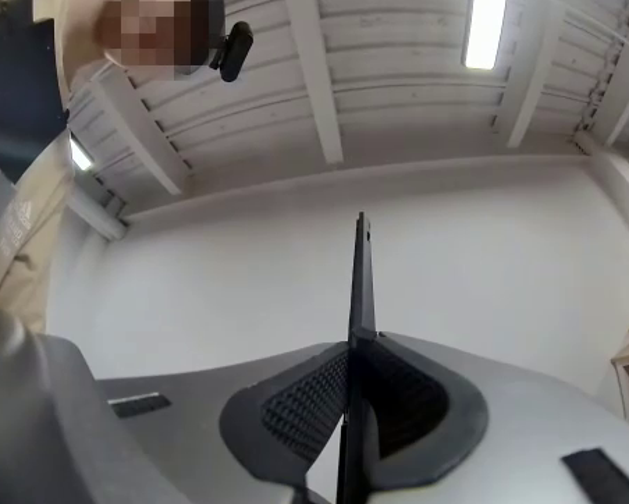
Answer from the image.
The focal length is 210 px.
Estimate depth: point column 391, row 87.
Around 130.1 cm.
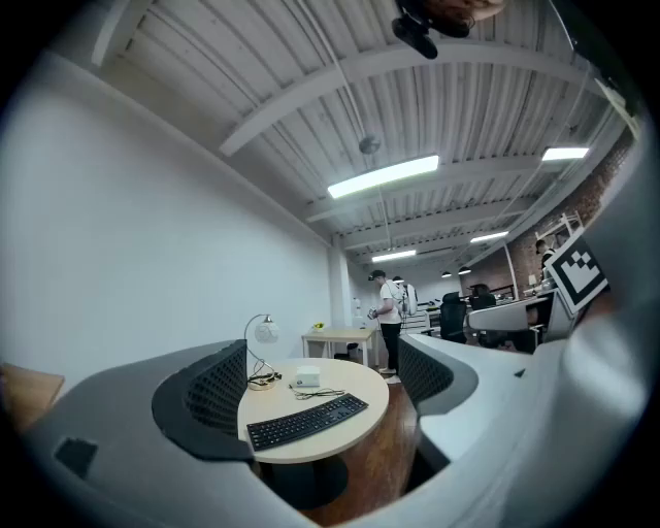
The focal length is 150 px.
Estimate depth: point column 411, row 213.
Around 327.4 cm.
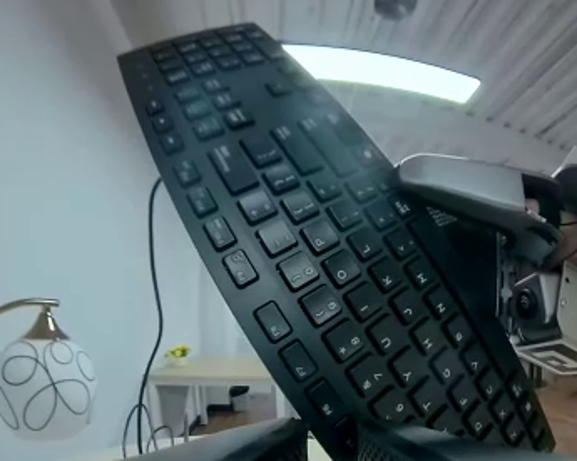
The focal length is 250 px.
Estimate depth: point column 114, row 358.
Around 124.7 cm.
